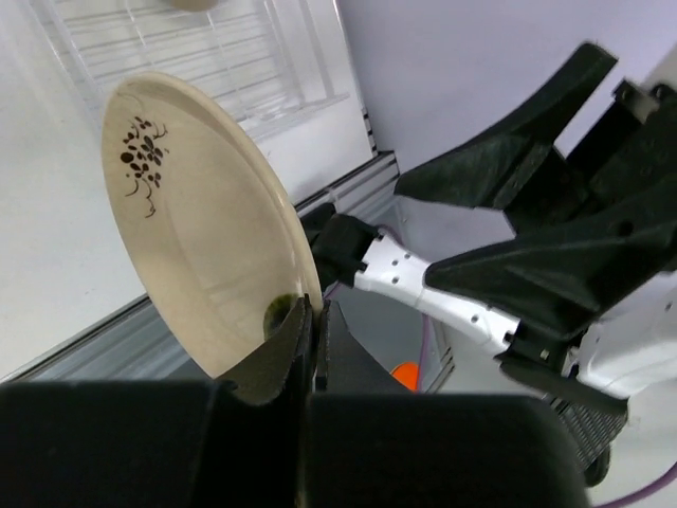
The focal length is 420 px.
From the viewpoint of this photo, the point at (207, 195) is 0.174 m away.
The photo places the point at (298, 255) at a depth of 0.132 m.
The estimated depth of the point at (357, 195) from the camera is 0.718 m.
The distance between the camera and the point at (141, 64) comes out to 0.445 m.
